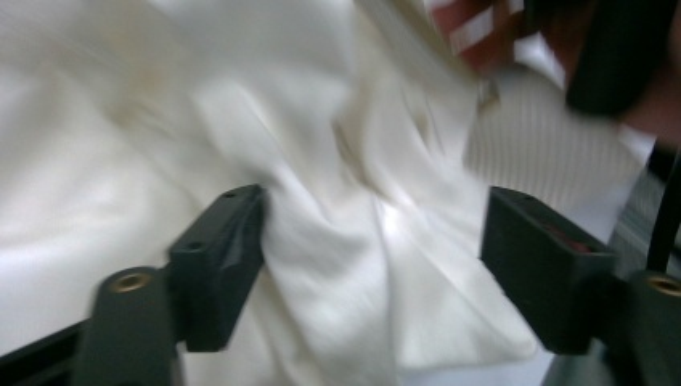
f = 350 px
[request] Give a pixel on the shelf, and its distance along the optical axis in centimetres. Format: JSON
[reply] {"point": null, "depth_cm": null}
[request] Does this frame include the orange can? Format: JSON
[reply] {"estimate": false}
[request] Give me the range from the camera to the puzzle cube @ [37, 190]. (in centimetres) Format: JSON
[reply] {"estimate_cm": null}
